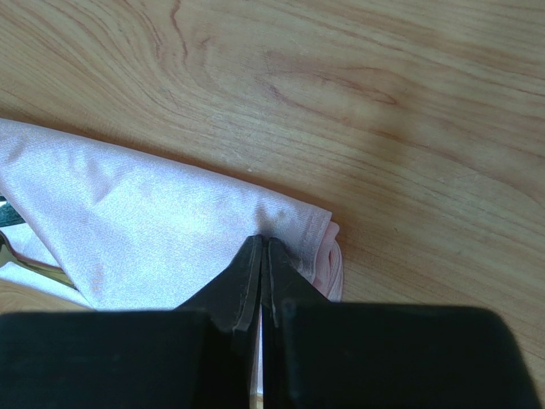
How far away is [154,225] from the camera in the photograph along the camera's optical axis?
15.8 cm

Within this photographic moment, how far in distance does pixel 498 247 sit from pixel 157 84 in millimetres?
144

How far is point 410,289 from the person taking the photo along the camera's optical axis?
0.484 ft

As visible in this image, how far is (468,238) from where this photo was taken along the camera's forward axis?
13.5cm

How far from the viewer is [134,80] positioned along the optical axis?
0.492 ft

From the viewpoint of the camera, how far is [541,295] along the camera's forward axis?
13.5 centimetres

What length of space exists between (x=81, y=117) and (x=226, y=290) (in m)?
0.121

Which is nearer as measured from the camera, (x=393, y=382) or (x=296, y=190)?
(x=393, y=382)

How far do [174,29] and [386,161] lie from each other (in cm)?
9.4

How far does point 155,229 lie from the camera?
6.25 inches

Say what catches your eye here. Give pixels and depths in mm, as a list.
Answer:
- case [142, 213]: 158 mm

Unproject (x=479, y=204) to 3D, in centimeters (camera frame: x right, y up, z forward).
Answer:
(7.3, 0.0, 13.0)

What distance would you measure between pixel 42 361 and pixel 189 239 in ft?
0.416

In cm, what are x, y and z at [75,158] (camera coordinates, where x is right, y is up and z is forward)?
(-8.7, 2.0, 15.7)

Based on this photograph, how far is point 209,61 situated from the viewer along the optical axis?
5.48 inches

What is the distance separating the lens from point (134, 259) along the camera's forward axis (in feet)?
0.542
